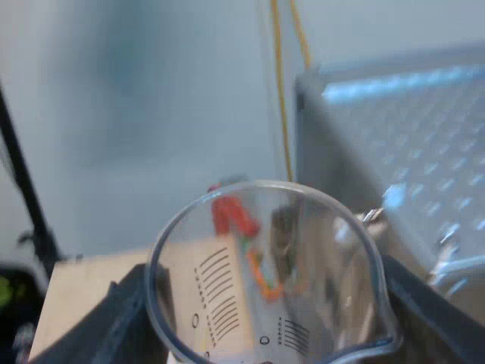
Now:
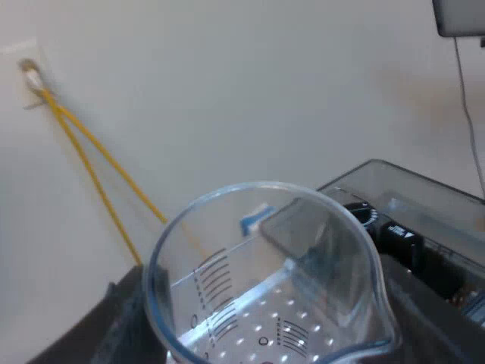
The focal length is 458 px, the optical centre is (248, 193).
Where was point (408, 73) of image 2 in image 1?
out of view
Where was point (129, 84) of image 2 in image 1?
out of view
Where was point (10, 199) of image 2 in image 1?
[196, 42]
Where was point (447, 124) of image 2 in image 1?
out of view
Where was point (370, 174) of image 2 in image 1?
out of view
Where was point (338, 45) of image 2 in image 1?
out of view
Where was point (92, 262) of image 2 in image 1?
[243, 127]
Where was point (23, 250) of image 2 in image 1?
[192, 94]
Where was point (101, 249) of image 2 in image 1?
[254, 118]
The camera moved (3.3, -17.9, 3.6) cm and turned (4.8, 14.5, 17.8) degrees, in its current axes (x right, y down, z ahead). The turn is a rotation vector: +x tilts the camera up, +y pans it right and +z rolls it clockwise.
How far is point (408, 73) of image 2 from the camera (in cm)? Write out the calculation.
Same point in image 1: out of view, so can't triangulate
Depth ≈ 123.0 cm
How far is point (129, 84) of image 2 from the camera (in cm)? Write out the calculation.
Same point in image 1: out of view, so can't triangulate
Depth ≈ 103.1 cm
